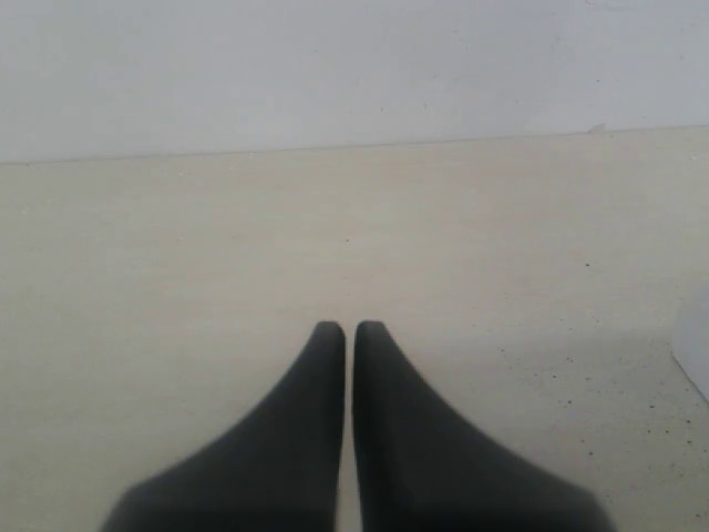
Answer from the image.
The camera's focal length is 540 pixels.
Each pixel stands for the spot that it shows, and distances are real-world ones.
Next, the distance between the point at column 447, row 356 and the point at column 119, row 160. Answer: Around 48.6 centimeters.
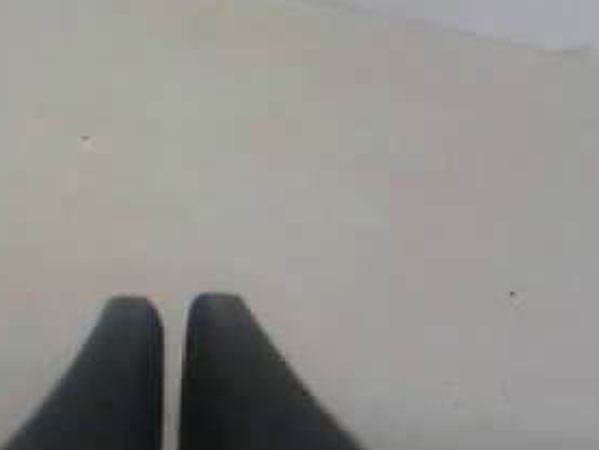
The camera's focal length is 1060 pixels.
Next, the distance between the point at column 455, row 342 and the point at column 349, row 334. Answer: Around 4.6 centimeters.
